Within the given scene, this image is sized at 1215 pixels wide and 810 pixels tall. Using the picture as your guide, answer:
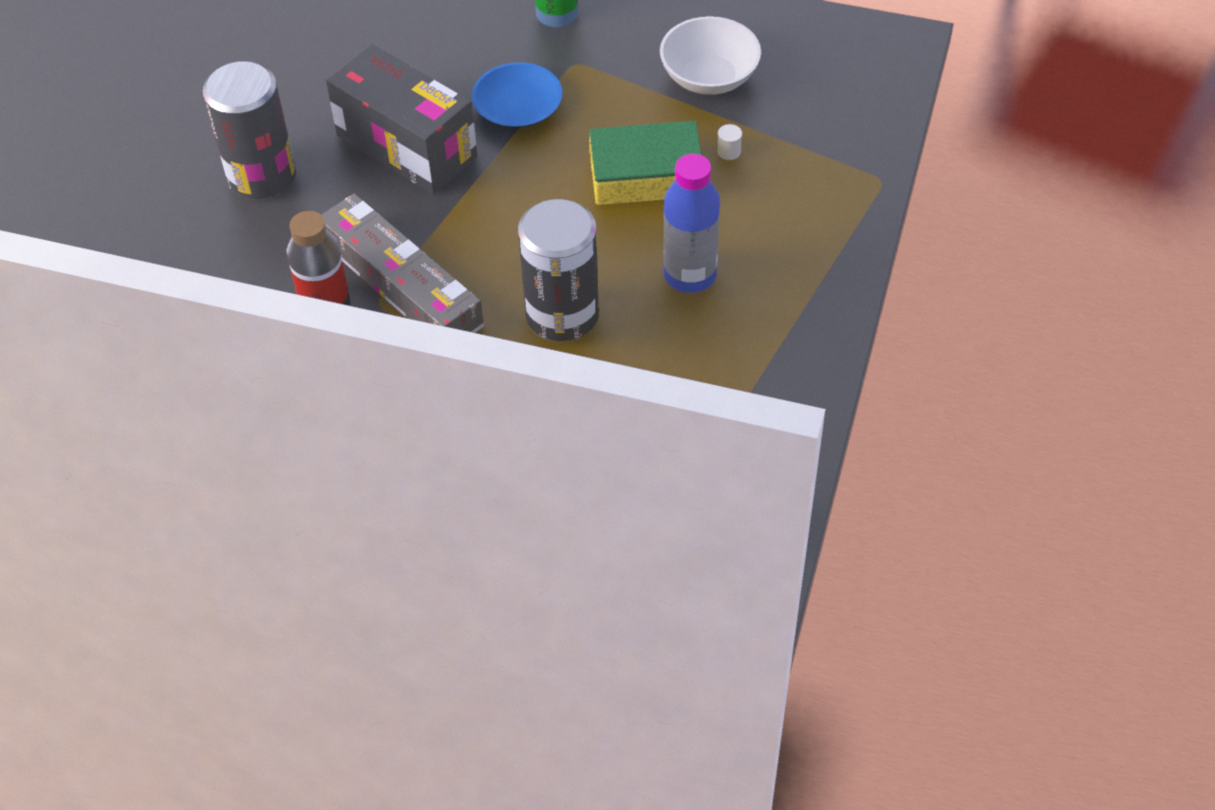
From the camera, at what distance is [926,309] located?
264.7 cm

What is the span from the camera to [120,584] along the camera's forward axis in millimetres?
1357

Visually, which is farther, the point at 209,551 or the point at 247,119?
the point at 247,119

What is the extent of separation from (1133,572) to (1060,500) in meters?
0.140

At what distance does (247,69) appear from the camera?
5.354 feet

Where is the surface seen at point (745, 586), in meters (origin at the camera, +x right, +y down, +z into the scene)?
(0.085, 0.111, 1.100)

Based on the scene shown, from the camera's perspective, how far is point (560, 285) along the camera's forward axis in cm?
152.5

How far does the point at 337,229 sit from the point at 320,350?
2.041 ft

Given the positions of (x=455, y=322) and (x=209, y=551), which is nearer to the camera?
(x=209, y=551)

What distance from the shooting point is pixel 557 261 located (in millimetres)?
1500

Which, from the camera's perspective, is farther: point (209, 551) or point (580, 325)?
point (580, 325)

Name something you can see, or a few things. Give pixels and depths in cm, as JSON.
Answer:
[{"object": "bowl", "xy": [710, 54], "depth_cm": 180.2}, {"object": "cap", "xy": [729, 141], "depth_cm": 170.1}]

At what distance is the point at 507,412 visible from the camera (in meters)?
1.021

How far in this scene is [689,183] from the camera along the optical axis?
1522 millimetres

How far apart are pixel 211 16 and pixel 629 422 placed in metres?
1.044

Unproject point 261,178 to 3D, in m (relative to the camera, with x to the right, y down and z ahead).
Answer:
(-0.323, -0.211, 1.675)

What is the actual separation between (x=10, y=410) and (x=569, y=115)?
2.412ft

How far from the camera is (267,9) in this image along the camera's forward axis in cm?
186.1
